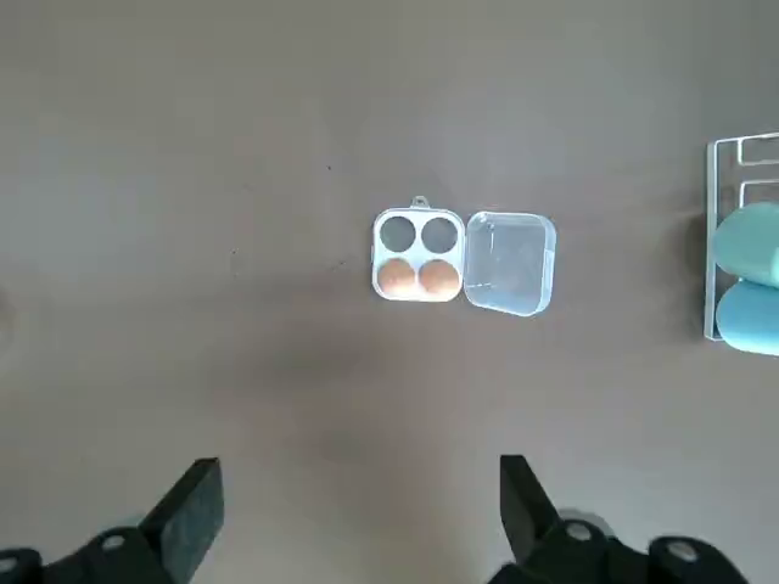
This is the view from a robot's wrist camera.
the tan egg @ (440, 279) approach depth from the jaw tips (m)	0.372
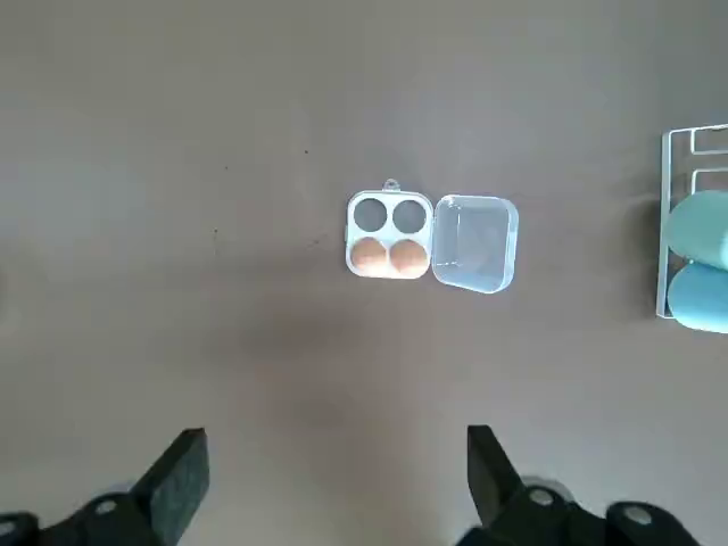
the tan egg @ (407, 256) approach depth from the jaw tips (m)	0.371
